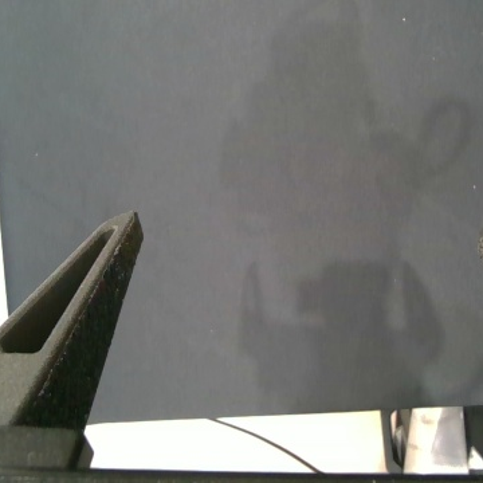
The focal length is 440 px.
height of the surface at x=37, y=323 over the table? 22.3 cm
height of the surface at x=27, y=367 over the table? 23.3 cm
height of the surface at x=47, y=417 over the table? 23.4 cm
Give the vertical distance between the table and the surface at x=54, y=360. 23.1 cm
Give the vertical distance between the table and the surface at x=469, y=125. 0.0 cm
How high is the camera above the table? 30.0 cm
